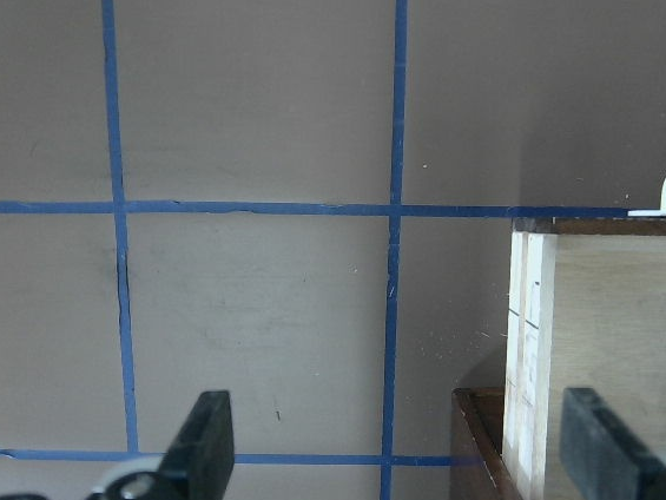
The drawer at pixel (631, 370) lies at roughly 36.4 cm from the camera.
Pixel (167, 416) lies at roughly 51.3 cm from the camera.
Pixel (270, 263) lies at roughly 48.7 cm from the camera.
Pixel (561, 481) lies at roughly 35.3 cm from the camera.
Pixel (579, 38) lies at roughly 44.8 cm from the camera.
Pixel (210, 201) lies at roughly 48.0 cm from the camera.
